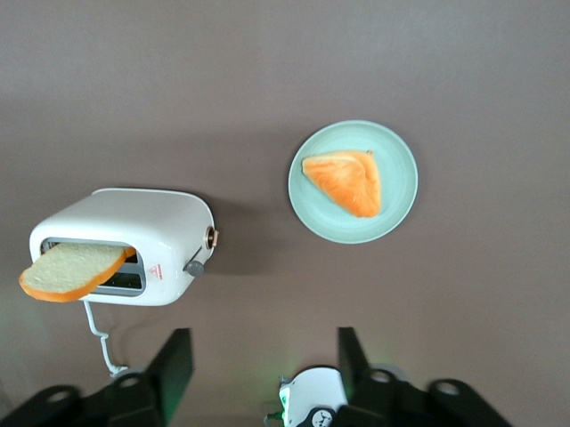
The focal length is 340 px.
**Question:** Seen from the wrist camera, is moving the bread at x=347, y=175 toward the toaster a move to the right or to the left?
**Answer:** left

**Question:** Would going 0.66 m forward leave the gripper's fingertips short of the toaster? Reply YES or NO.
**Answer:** NO

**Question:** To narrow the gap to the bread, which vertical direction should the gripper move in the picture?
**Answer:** up

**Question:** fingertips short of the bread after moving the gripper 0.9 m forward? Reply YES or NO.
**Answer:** NO

